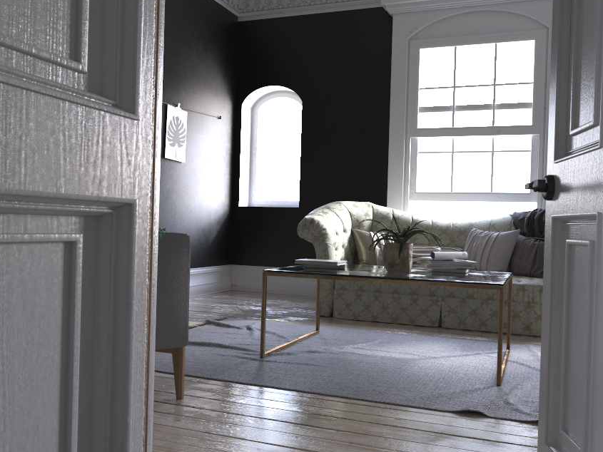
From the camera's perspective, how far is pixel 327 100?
7716mm

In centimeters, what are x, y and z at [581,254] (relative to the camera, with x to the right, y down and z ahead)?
(76, 8, 173)

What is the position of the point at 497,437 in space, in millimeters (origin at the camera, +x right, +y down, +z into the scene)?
(808, 875, 2628)

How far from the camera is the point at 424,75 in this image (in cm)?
723

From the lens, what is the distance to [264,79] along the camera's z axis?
8.02 m

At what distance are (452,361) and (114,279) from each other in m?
3.28

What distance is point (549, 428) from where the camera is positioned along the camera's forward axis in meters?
1.91

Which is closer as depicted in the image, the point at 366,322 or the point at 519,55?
the point at 366,322

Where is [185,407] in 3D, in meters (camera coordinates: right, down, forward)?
(-0.53, 0.83, 2.89)

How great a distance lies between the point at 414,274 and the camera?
4.04 meters

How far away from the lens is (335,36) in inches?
303

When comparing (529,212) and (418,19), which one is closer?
(529,212)

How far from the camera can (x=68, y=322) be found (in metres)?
1.13

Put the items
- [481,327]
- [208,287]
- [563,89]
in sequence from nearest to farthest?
[563,89]
[481,327]
[208,287]

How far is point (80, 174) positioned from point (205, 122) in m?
6.51

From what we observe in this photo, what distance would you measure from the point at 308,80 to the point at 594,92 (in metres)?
6.36

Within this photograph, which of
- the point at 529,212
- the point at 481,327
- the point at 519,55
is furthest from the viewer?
the point at 519,55

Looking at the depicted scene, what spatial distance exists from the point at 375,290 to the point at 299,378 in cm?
244

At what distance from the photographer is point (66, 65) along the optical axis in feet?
3.58

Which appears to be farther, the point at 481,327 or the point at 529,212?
the point at 529,212

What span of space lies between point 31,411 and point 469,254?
5.52 meters

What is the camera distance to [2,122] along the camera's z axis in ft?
3.02

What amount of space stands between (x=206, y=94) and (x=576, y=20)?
6.02m
